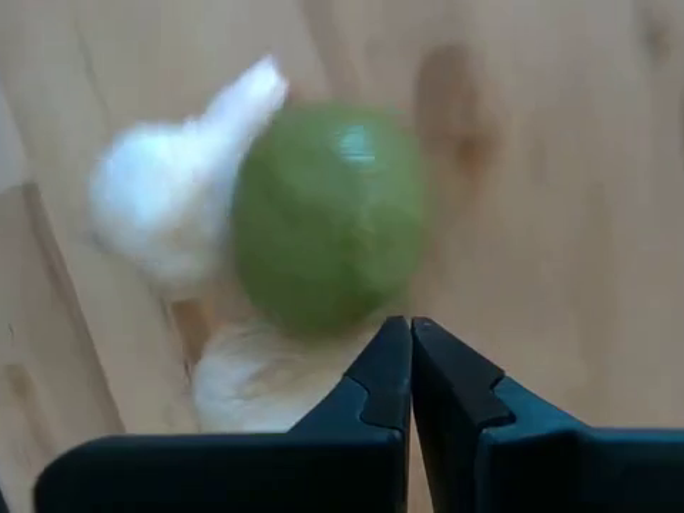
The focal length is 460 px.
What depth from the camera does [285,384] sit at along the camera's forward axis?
0.148 metres

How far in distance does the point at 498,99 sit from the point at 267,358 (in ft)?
0.339

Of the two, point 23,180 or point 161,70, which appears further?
point 23,180

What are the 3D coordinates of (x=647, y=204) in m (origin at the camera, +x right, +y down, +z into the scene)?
(0.075, -0.013, 0.108)

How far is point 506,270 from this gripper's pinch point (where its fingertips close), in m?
0.035

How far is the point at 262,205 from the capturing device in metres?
0.117

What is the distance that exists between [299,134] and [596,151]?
0.073 metres

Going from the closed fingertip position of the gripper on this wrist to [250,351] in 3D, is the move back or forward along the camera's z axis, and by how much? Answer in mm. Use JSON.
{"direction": "forward", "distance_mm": 46}

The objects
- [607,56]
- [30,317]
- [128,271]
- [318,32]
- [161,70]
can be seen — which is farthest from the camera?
[30,317]

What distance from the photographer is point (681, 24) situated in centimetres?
9.8

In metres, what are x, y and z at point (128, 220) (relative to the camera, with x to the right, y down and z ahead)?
(-0.058, -0.010, 0.130)

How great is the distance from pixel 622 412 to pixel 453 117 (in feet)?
0.304

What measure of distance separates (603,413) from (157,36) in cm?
17.4

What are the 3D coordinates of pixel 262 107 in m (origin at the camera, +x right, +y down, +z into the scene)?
(-0.022, -0.043, 0.134)

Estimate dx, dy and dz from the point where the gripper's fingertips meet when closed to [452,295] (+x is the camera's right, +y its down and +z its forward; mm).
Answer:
(14, -7, 23)

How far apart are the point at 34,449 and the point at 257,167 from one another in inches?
7.55

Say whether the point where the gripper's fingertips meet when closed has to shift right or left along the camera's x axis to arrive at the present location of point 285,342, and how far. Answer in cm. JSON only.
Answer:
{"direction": "left", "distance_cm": 3.6}

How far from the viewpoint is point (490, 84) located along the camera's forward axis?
0.116 metres

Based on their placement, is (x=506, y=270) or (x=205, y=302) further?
(x=205, y=302)

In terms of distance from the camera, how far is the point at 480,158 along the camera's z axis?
12.1 cm

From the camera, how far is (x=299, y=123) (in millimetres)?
116

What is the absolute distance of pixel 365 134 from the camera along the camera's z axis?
11.3 cm

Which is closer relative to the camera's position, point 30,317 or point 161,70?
point 161,70

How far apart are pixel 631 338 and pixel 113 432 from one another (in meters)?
0.196

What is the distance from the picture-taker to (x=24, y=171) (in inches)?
7.15

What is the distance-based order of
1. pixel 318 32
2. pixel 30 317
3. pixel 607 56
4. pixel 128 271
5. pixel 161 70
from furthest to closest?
pixel 30 317, pixel 128 271, pixel 161 70, pixel 318 32, pixel 607 56

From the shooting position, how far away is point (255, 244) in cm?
11.9
